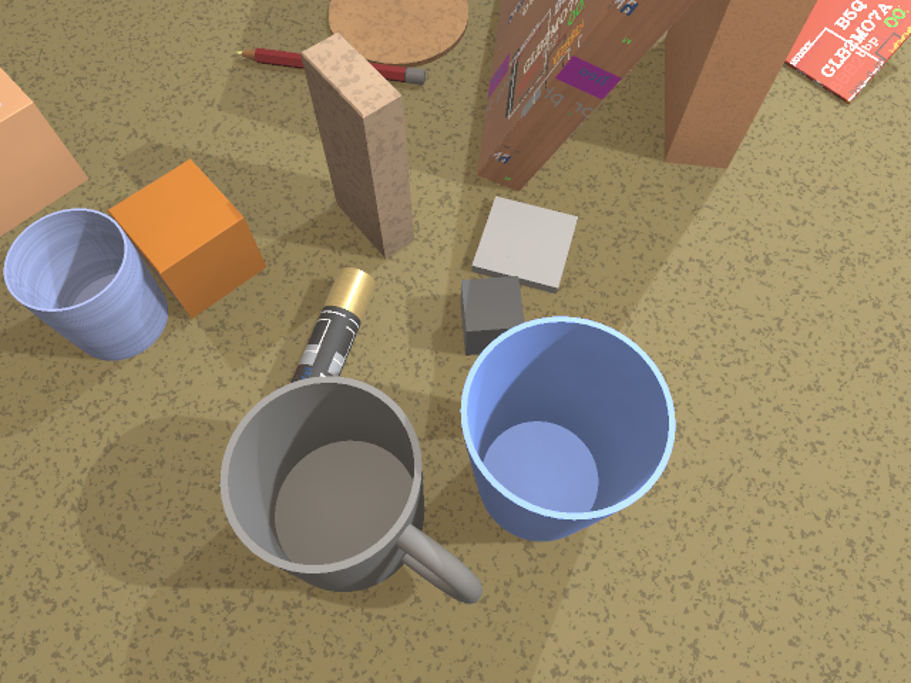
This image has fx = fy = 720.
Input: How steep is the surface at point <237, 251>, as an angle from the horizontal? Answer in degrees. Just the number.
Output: 90
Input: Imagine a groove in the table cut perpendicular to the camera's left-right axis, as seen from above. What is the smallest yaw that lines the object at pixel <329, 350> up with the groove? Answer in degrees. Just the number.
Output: 17
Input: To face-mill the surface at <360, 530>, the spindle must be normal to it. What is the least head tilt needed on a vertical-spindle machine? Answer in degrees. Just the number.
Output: 0
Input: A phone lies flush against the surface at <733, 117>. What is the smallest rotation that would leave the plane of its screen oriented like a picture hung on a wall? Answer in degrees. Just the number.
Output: 0
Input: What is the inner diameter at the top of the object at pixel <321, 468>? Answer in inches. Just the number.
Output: 3
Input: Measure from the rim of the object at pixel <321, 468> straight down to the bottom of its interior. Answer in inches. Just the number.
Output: 3
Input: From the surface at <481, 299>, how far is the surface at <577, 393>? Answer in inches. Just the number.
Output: 3
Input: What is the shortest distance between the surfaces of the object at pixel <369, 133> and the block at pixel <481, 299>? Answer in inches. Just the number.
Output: 2
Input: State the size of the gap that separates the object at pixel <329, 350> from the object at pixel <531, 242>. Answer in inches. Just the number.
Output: 2
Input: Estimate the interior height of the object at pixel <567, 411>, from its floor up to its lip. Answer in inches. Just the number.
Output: 4
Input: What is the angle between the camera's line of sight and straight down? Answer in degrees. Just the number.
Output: 25
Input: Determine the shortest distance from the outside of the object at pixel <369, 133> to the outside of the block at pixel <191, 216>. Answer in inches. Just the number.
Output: 2
